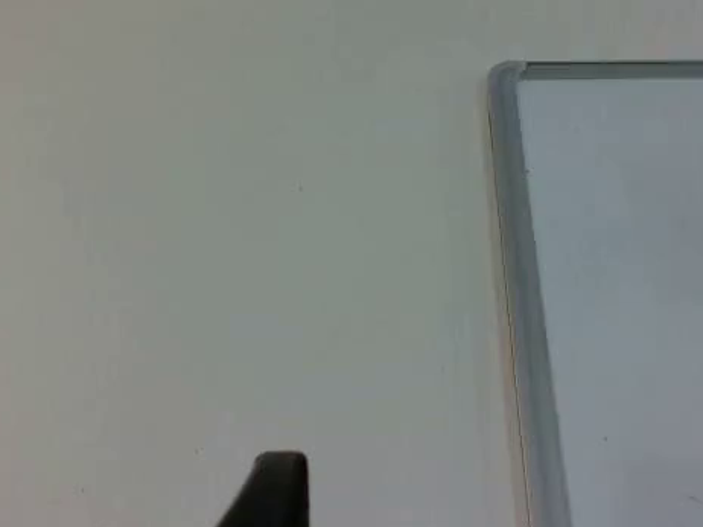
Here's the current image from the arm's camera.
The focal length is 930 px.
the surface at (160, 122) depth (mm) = 568
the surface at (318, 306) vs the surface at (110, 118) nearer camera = surface at (318, 306)
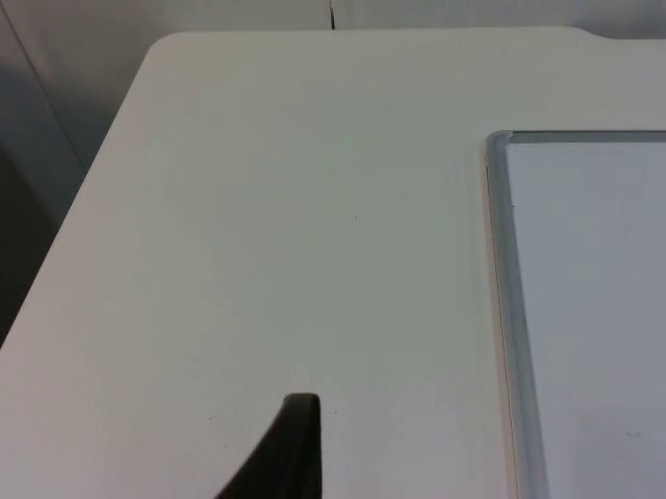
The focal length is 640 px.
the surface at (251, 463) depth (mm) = 92
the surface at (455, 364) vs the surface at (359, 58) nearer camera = surface at (455, 364)
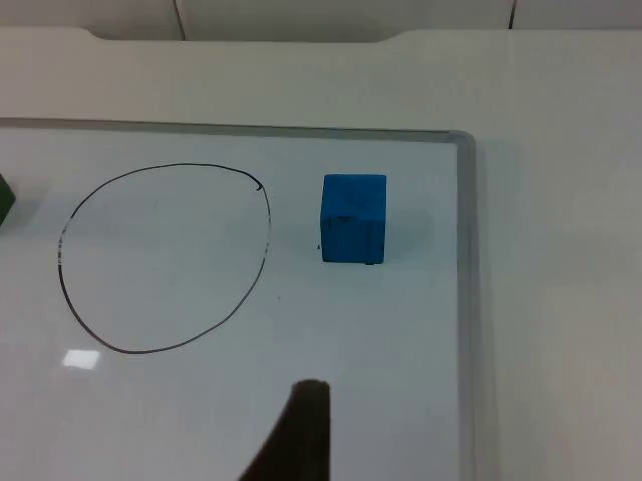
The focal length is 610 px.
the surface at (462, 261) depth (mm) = 469
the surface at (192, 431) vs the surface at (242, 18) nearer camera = surface at (192, 431)
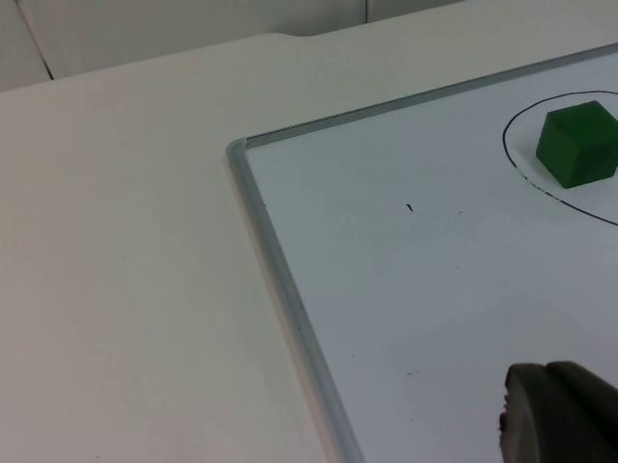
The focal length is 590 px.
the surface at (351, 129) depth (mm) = 600
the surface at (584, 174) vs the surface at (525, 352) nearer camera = surface at (525, 352)
